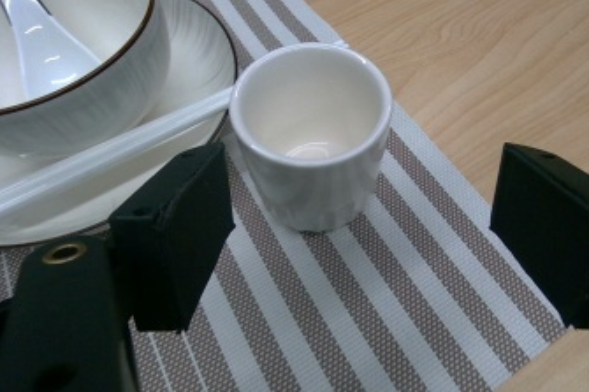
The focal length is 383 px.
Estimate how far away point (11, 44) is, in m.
0.19
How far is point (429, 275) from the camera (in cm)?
18.5
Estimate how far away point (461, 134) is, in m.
0.23
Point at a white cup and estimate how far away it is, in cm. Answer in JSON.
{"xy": [313, 132], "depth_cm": 20.2}
